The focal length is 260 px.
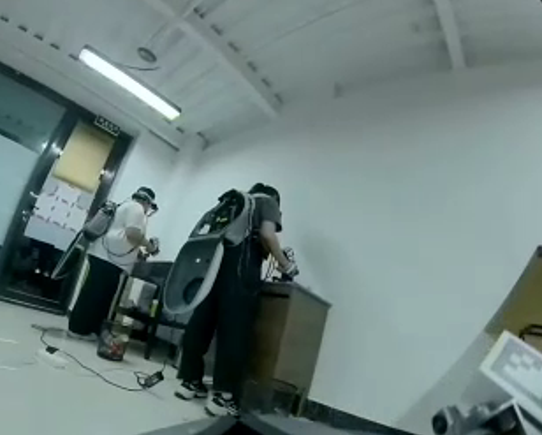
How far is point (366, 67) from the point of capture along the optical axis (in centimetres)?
243.1

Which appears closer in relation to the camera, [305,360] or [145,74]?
[305,360]

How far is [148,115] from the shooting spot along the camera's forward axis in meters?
3.391

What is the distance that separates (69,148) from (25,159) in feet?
1.823

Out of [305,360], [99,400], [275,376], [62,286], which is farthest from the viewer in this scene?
[62,286]

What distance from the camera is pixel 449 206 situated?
1.530 metres

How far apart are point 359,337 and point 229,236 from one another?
95.1 centimetres

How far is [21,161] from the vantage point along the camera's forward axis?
236.3cm

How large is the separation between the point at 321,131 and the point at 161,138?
7.489 feet

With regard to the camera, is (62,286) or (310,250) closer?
(310,250)

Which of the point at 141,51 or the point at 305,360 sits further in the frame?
the point at 141,51

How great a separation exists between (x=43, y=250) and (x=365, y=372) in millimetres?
3379

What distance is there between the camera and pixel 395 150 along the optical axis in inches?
76.38

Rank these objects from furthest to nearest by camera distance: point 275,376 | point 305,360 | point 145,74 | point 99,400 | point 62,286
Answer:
point 145,74 > point 62,286 > point 305,360 > point 275,376 > point 99,400

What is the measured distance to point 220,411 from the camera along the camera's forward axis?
3.272 ft

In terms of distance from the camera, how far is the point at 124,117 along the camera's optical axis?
3240mm

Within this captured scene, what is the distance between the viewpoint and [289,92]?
292.6 centimetres

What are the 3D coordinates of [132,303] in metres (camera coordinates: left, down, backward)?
(1.495, 0.888, -2.515)

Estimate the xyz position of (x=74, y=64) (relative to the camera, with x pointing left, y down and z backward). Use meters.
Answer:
(2.187, -1.978, -2.602)

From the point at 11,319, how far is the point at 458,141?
3.468 m

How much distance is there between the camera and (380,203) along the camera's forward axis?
1.805 meters

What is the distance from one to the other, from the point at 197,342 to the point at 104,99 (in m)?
3.263

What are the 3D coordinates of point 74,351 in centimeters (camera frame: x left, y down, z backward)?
(124.6, 79.7, -125.2)
